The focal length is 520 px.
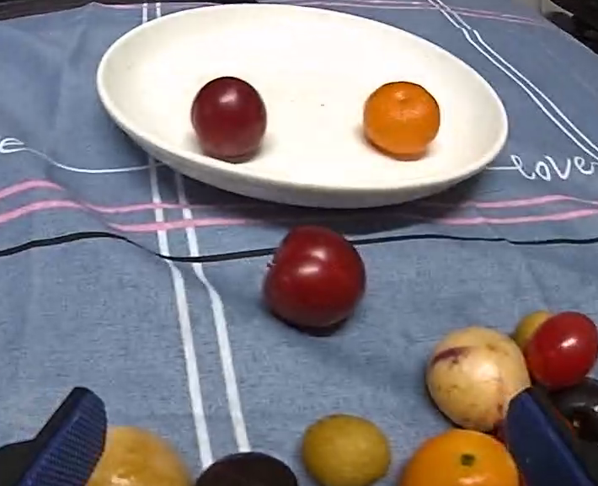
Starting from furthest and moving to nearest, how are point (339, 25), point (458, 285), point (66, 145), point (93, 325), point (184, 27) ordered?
point (339, 25) → point (184, 27) → point (66, 145) → point (458, 285) → point (93, 325)

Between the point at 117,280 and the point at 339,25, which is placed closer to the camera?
the point at 117,280

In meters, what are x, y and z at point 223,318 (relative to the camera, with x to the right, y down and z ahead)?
(-0.029, 0.029, 0.193)

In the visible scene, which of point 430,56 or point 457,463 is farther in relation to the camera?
point 430,56

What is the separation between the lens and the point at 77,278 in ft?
0.652

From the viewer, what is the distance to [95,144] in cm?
27.7

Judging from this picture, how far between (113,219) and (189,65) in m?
0.155

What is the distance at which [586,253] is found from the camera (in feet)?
0.855

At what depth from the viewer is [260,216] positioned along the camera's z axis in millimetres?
246

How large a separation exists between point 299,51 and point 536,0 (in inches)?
47.53

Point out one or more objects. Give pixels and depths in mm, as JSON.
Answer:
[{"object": "lone plum", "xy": [315, 278], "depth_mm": 187}, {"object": "red plum", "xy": [226, 117], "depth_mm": 249}, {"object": "small green fruit", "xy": [345, 453], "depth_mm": 145}, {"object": "orange", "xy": [403, 120], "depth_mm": 276}, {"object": "white plate", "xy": [306, 33], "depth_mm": 389}]

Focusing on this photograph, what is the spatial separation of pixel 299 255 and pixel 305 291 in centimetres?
1.3

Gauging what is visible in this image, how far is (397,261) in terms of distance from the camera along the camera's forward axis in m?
0.234

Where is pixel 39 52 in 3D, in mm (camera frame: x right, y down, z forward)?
(-199, -145, 341)

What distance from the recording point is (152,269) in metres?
0.204

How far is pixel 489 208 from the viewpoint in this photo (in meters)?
0.279

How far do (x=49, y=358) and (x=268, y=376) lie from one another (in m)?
0.083

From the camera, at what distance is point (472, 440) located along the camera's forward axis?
0.454ft
